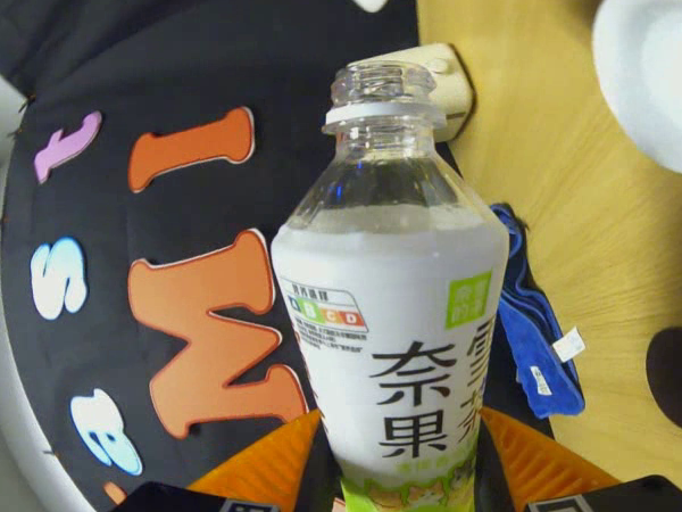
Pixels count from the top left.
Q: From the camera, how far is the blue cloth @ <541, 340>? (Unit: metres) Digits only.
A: 0.385
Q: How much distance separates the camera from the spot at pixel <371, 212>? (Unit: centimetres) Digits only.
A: 7.5
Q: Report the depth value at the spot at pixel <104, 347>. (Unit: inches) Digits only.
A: 24.2
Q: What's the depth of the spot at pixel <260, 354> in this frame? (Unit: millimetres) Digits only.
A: 595
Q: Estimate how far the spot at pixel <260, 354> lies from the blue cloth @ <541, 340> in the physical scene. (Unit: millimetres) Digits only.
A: 443
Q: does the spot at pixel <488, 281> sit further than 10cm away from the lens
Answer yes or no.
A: No
